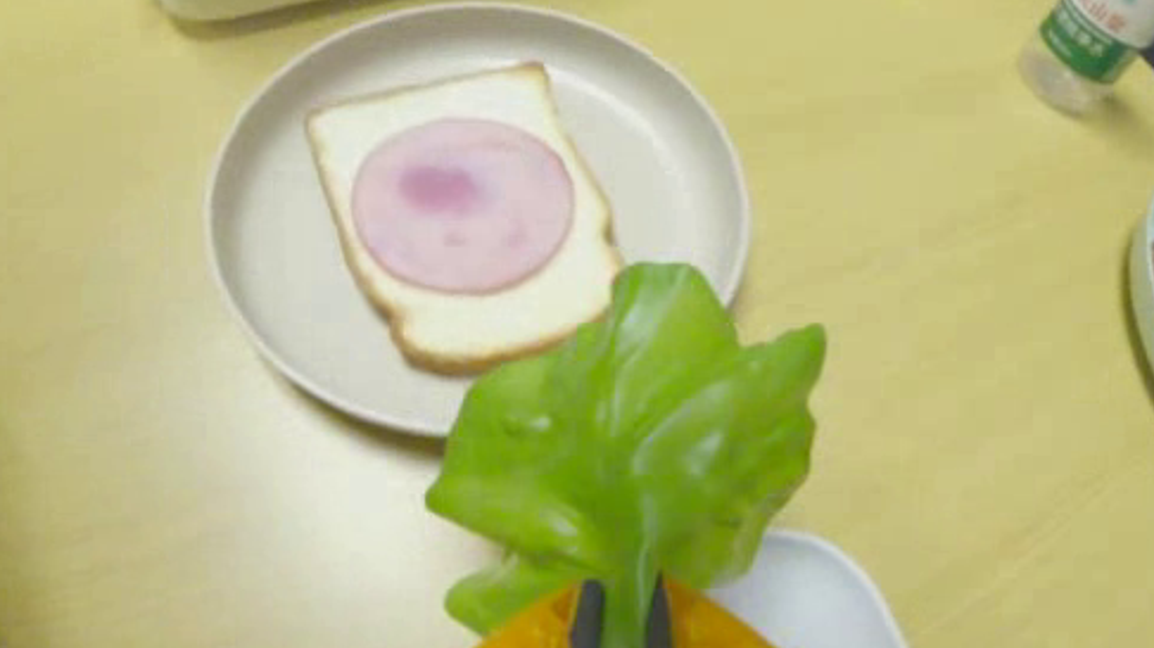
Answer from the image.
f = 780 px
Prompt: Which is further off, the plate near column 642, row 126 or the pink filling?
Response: the plate

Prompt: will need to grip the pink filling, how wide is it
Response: around 8.2 cm

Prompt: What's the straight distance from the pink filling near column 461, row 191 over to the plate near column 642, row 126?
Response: around 9.3 cm

